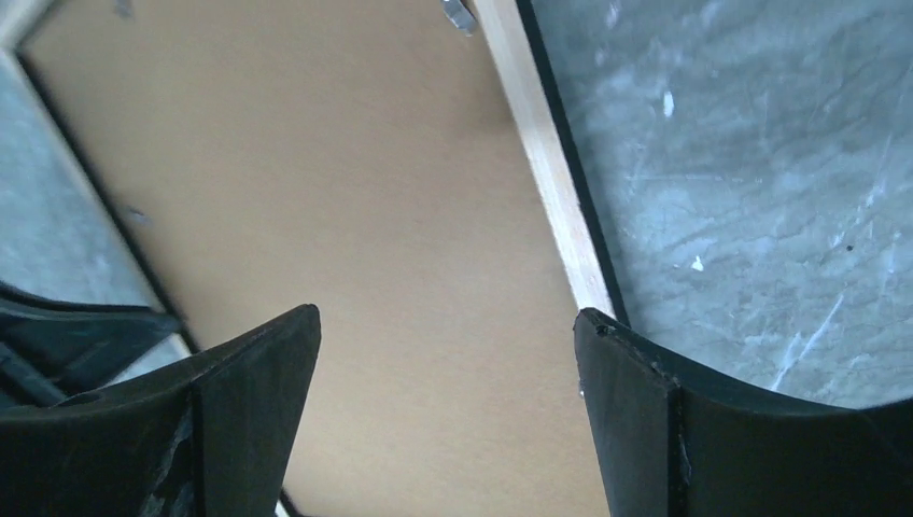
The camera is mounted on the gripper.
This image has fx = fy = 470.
1. Euclidean distance, fingertips → the board at column 324, row 162? Reply in plain English.
Something like 145 millimeters.
